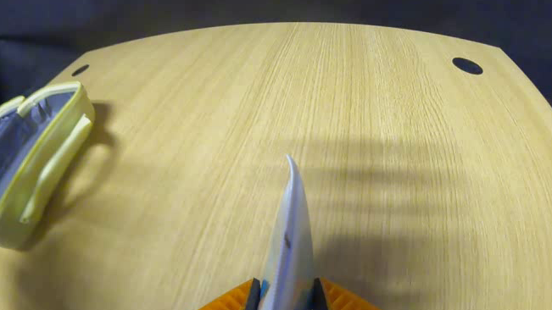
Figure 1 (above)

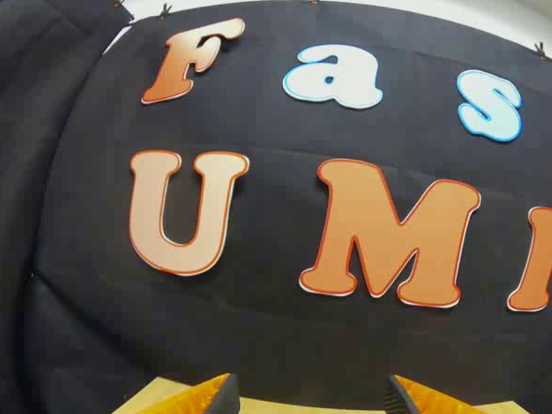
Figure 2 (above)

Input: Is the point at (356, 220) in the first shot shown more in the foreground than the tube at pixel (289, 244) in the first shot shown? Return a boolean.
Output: false
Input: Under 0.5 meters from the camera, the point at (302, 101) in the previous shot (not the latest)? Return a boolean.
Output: true
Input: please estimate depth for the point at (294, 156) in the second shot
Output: Estimated at 0.661 meters.
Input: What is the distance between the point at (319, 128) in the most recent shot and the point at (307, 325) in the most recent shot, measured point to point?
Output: Looks like 0.508 meters.
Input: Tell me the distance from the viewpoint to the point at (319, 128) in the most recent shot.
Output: Around 0.658 meters.
